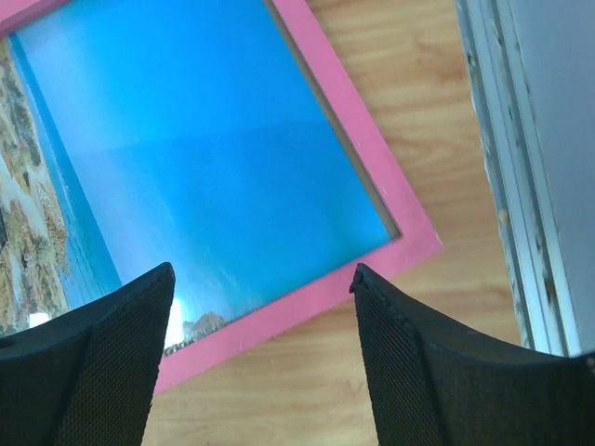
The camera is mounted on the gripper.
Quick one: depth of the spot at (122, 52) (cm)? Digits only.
31.8

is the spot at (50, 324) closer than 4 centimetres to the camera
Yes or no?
no

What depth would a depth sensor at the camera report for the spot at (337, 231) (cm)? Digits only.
29.5

